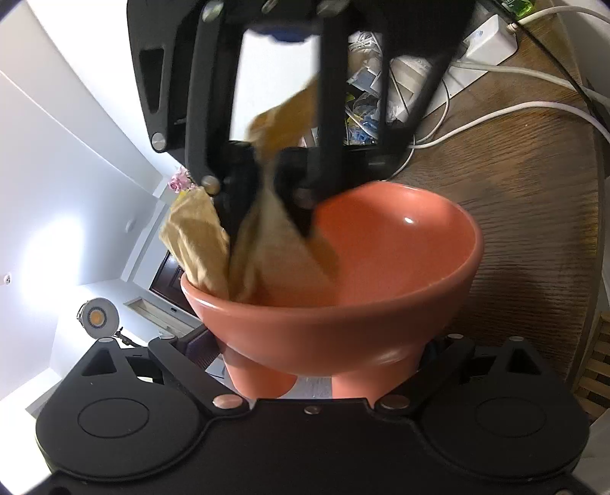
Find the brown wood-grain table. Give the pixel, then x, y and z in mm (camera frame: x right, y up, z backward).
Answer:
(534, 190), at (130, 37, -125)

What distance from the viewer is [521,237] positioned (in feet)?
0.408

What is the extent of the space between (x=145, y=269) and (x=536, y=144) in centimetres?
488.0

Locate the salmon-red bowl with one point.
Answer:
(381, 267)

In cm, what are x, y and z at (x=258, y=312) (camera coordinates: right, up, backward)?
(-1.5, -1.6, -7.4)

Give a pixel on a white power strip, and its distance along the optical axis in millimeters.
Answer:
(480, 50), 200 millimeters

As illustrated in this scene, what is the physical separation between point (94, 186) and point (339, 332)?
11.023 feet

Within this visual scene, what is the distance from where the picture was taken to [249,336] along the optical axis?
0.260 ft

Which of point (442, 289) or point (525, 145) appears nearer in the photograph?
point (442, 289)

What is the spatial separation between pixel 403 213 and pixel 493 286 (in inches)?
2.64

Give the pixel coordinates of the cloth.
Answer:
(267, 259)

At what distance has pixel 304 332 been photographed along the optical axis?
2.80 inches

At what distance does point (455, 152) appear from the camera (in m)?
0.230

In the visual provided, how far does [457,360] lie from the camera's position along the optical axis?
7.4 cm

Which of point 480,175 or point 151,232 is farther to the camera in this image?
point 151,232

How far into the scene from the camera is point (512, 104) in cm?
16.6

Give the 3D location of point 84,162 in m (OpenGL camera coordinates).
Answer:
(-2.255, 0.900, -1.978)

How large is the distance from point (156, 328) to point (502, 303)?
4.253 metres

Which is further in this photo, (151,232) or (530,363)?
(151,232)

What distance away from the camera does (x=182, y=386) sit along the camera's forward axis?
0.067 metres

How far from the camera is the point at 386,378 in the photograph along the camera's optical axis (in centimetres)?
9.1
